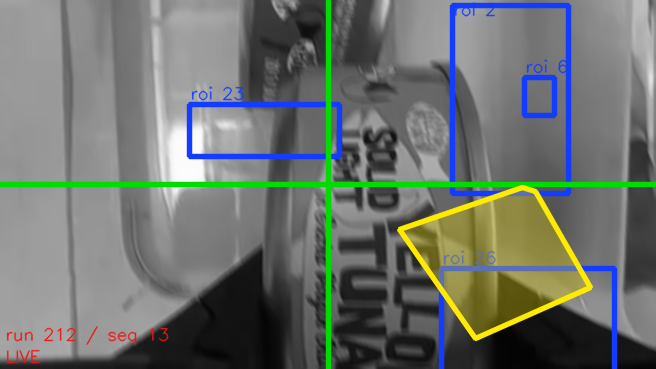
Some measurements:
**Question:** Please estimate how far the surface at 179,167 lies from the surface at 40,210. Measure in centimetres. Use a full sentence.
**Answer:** The distance from the surface at 179,167 to the surface at 40,210 is 6 centimeters.

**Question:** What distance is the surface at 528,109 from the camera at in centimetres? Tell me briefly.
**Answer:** The surface at 528,109 sits 20 centimeters from the camera.

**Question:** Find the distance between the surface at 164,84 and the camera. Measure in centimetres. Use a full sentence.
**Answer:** The camera is separated from the surface at 164,84 by 19 centimeters.

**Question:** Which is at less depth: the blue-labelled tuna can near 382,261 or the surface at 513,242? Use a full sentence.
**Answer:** Comparing the blue-labelled tuna can near 382,261 with the surface at 513,242, the nearer to the camera is the blue-labelled tuna can near 382,261.

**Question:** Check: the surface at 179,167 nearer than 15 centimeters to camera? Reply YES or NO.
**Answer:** NO

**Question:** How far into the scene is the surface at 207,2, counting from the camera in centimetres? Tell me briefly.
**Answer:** The depth of the surface at 207,2 is 19 centimeters.

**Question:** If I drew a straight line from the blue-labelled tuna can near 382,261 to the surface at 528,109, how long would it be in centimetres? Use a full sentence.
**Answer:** The vector from the blue-labelled tuna can near 382,261 to the surface at 528,109 has a length of 15 centimeters.

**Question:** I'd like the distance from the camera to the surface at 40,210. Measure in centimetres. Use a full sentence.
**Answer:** Relative to the camera, the surface at 40,210 sits at a depth of 19 centimeters.

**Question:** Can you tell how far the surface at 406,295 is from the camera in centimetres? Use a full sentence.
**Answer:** Seen from the camera, the surface at 406,295 lies at a depth of 7 centimeters.

